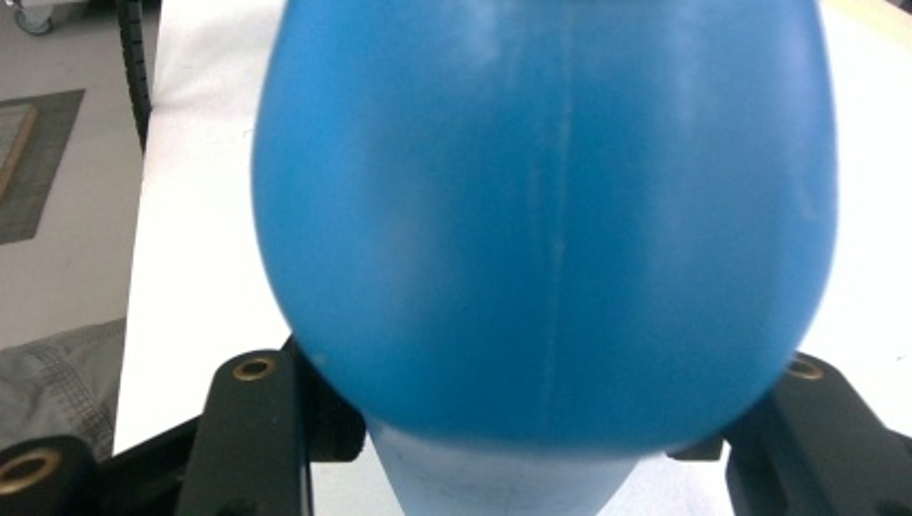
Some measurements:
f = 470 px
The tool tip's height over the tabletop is 9.0 centimetres.
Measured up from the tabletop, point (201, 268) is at 0.0 centimetres.
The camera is 18.6 centimetres above the tabletop.
